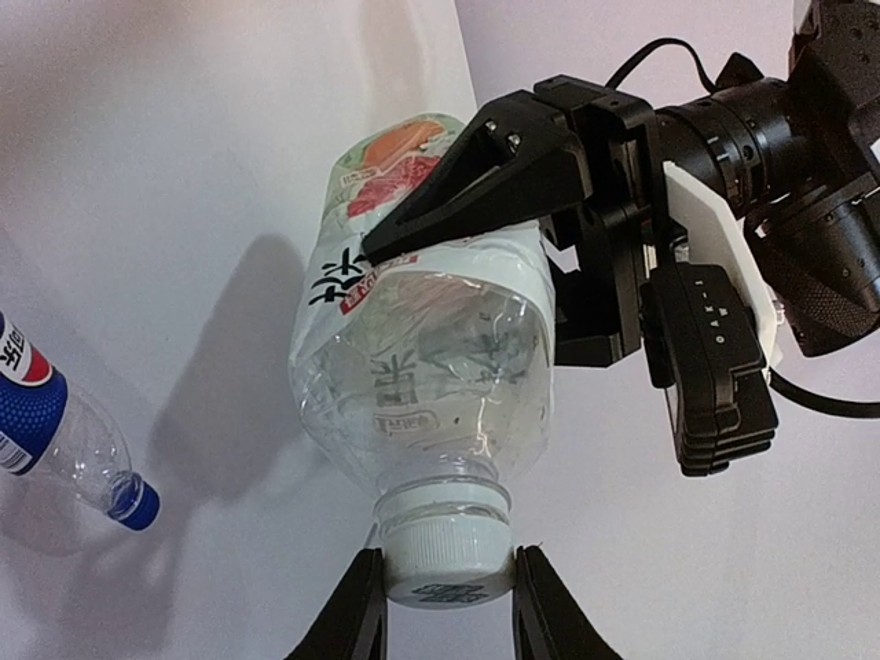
Which of the two, the white cap at (x=447, y=550) or the bottle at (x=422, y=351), is farther from the gripper's fingertips right now? bottle
Should the gripper move to the right or to the left in order to pull away from the blue cap at (x=145, y=512)? right
Starting from the bottle, which way in the image do you go to reach the blue cap at (x=145, y=512): up or down? down
What depth direction, closer to the camera or farther from it, takes the blue cap at (x=145, y=512) to the white cap at (x=447, y=550)? closer
